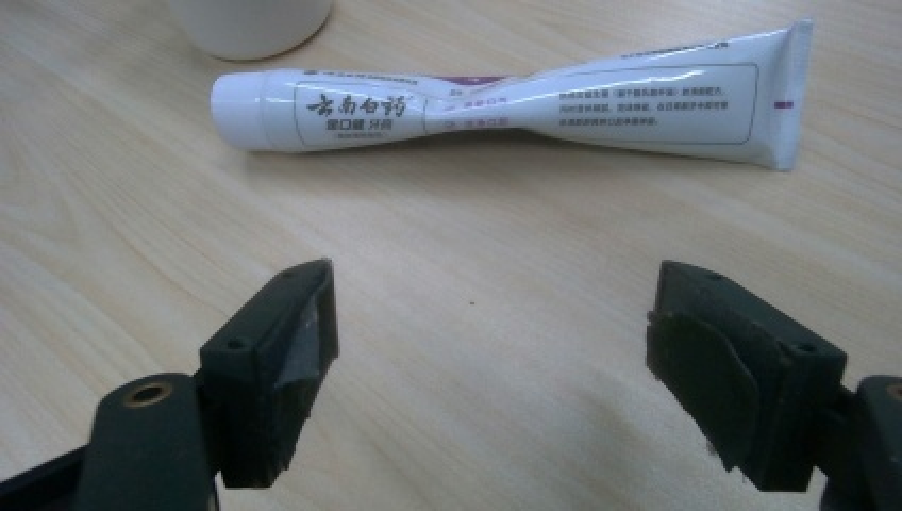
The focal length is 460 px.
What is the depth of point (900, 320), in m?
0.129
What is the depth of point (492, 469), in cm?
11.8
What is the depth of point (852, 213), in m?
0.147
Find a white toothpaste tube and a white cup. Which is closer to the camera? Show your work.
White toothpaste tube: at (696, 101), depth ≈ 14.5 cm
White cup: at (239, 28), depth ≈ 19.3 cm
Depths: 14.5 < 19.3
Closer: white toothpaste tube
